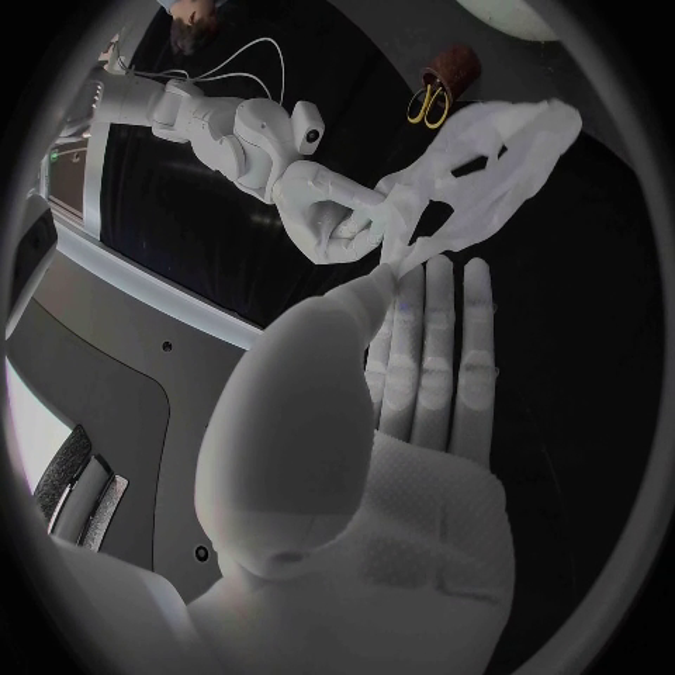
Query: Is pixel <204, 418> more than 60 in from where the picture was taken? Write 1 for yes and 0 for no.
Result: 0
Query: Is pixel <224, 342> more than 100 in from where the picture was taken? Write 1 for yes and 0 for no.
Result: 0
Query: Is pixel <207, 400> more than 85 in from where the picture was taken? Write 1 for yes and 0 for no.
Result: 0
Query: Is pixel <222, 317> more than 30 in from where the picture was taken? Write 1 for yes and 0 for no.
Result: 1
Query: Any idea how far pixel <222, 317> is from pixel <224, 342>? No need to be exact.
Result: 0.19 m
